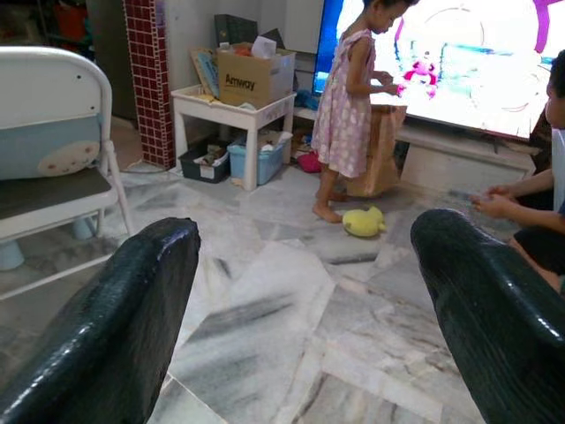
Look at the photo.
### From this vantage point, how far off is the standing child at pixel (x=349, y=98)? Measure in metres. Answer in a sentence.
Seen from the camera, the standing child at pixel (x=349, y=98) lies at a depth of 1.378 metres.

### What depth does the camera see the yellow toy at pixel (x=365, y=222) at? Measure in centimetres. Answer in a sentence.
The yellow toy at pixel (x=365, y=222) has a depth from the camera of 151.0 centimetres.

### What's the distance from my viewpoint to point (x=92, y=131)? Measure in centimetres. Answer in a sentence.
The estimated depth of point (x=92, y=131) from the camera is 89.8 centimetres.

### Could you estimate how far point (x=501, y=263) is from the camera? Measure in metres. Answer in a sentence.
The camera is separated from point (x=501, y=263) by 0.068 metres.

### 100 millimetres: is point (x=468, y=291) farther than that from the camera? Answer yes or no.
No

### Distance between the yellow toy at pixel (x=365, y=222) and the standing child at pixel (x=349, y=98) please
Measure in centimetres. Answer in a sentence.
As the crow flies, the yellow toy at pixel (x=365, y=222) to the standing child at pixel (x=349, y=98) is 50.8 centimetres.

